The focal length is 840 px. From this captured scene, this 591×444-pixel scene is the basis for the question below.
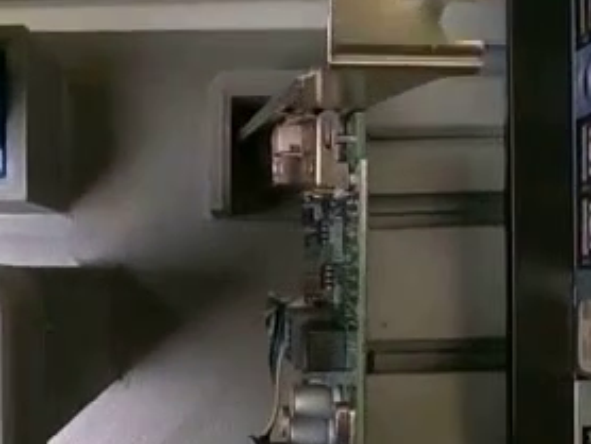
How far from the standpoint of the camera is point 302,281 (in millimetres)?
221

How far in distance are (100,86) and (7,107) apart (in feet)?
0.146

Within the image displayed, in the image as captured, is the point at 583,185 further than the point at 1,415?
Yes

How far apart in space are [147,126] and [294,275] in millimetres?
55

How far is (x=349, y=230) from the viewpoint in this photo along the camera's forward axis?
14.6 centimetres

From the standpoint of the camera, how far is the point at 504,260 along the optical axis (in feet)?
0.748

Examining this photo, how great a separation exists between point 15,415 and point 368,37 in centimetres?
5.9

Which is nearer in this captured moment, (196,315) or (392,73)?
(392,73)

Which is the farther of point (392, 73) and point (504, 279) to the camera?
point (504, 279)

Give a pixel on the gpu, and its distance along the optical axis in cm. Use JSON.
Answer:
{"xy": [324, 323], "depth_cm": 15.2}

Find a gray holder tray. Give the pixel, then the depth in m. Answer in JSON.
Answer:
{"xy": [39, 130], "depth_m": 0.191}

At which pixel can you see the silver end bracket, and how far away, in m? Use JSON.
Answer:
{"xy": [394, 26], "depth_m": 0.104}

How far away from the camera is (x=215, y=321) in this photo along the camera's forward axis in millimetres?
220

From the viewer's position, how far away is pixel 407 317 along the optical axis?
227 mm

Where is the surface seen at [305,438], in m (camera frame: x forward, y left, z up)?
(0.149, -0.002, -0.039)

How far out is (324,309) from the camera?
0.526 ft

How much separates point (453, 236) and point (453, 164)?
1.9 cm

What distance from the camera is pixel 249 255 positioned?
222 millimetres

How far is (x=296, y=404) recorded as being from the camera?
150 millimetres

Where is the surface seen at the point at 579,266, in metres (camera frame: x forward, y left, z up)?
(0.209, -0.069, -0.011)
